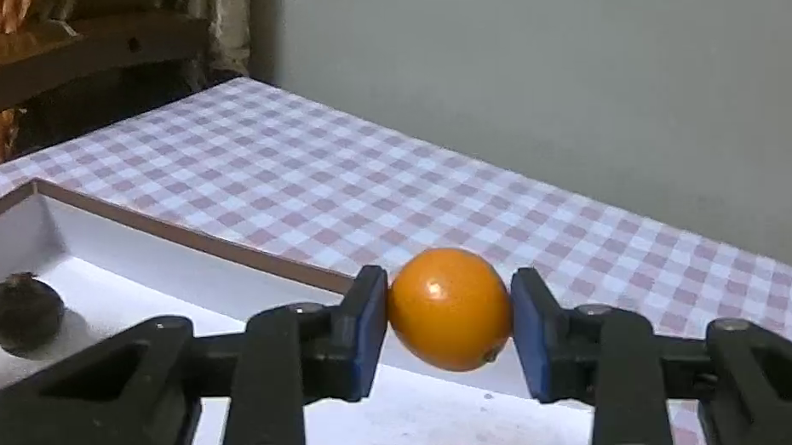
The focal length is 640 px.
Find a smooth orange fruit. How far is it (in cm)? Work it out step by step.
Position in the image: (448, 300)
Edges: (415, 354), (488, 263)
Apparent size = √((488 - 415)² + (354 - 263)²) = 117 px
Actual size ≈ 2.7 cm
Depth = focal length · actual size / apparent size = 640 · 2.7 / 117 = 14.8 cm
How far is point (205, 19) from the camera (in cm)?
63.8
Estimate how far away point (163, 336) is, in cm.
8.4
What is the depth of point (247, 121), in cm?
55.6
